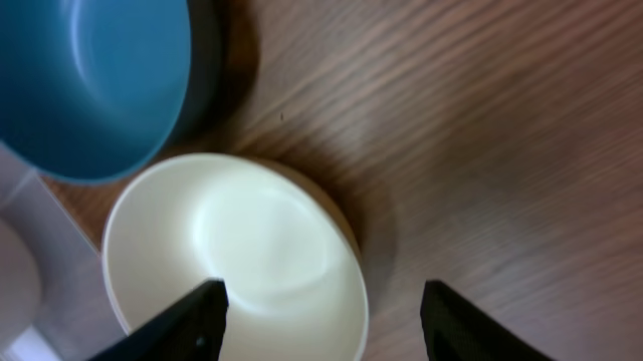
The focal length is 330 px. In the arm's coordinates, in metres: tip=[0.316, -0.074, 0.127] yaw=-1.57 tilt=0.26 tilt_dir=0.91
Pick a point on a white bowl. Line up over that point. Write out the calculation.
White bowl: at (215, 217)
Spot straight below the gripper: (360, 180)
Error right in the image ≈ -0.108 m
Error up in the image ≈ -0.035 m
Image right, in the arm's axes = (cos(yaw), sin(yaw)) = (cos(-1.57), sin(-1.57)) = (0.001, -1.000)
Image up, in the arm's axes = (-sin(yaw), cos(yaw)) = (1.000, 0.001)
Move = error right × image right + error up × image up = -0.108 × (0.001, -1.000) + (-0.035) × (1.000, 0.001) = (-0.035, 0.108) m
Target = tip + move = (0.316, -0.074) + (-0.035, 0.108) = (0.281, 0.034) m
Length of the move = √((-0.035)² + 0.108²) = 0.114 m
Lined up to begin with (within 0.02 m)? 0.114 ≥ 0.02, so no
